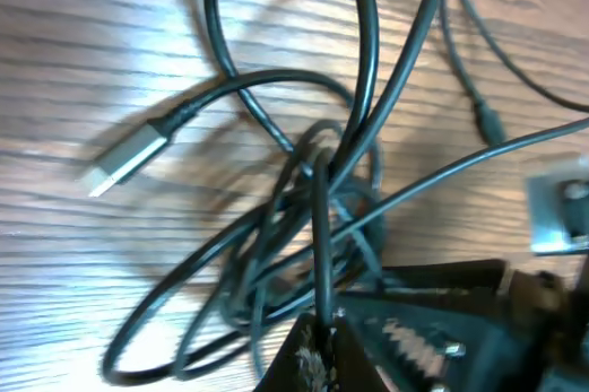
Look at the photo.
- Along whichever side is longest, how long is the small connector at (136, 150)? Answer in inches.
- 1.3 inches
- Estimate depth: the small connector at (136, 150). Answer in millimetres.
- 138 millimetres
